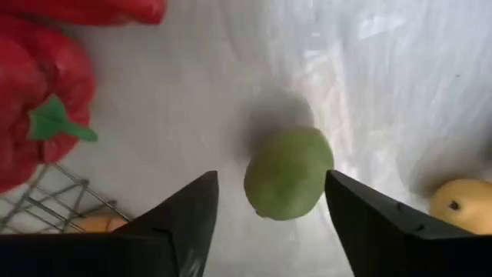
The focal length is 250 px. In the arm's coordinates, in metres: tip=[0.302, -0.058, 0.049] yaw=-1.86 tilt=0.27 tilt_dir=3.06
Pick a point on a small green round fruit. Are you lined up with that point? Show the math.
Small green round fruit: pixel (288, 172)
Where the gripper would land: (258, 115)
Error right in the picture ≈ 0.012 m
Error up in the picture ≈ -0.010 m
Picture right, in the arm's axes = (cos(yaw), sin(yaw)) = (cos(-1.86), sin(-1.86)) = (-0.285, -0.958)
Picture up, in the arm's axes = (-sin(yaw), cos(yaw)) = (0.958, -0.285)
Move = error right × picture right + error up × picture up = 0.012 × (-0.285, -0.958) + (-0.010) × (0.958, -0.285) = (-0.013, -0.009) m
New position = tip + move = (0.302, -0.058) + (-0.013, -0.009) = (0.289, -0.067) m
Distance to move = √((-0.013)² + (-0.009)²) = 0.016 m
Lined up (within 0.02 m)? 0.016 < 0.02, so yes
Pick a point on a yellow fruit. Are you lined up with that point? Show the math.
Yellow fruit: pixel (461, 201)
Where the gripper would land: (258, 115)
Error right in the picture ≈ 0.144 m
Error up in the picture ≈ -0.059 m
Picture right, in the arm's axes = (cos(yaw), sin(yaw)) = (cos(-1.86), sin(-1.86)) = (-0.285, -0.958)
Picture up, in the arm's axes = (-sin(yaw), cos(yaw)) = (0.958, -0.285)
Move = error right × picture right + error up × picture up = 0.144 × (-0.285, -0.958) + (-0.059) × (0.958, -0.285) = (-0.098, -0.121) m
New position = tip + move = (0.302, -0.058) + (-0.098, -0.121) = (0.204, -0.179) m
Distance to move = √((-0.098)² + (-0.121)²) = 0.156 m
Lined up (within 0.02 m)? 0.156 ≥ 0.02, so no
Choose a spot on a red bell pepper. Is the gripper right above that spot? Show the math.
Red bell pepper: pixel (34, 91)
Where the gripper would land: (258, 115)
Error right in the picture ≈ -0.086 m
Error up in the picture ≈ 0.042 m
Picture right, in the arm's axes = (cos(yaw), sin(yaw)) = (cos(-1.86), sin(-1.86)) = (-0.285, -0.958)
Picture up, in the arm's axes = (-sin(yaw), cos(yaw)) = (0.958, -0.285)
Move = error right × picture right + error up × picture up = -0.086 × (-0.285, -0.958) + 0.042 × (0.958, -0.285) = (0.065, 0.070) m
New position = tip + move = (0.302, -0.058) + (0.065, 0.070) = (0.367, 0.012) m
Distance to move = √(0.065² + 0.070²) = 0.096 m
Lined up (within 0.02 m)? 0.096 ≥ 0.02, so no
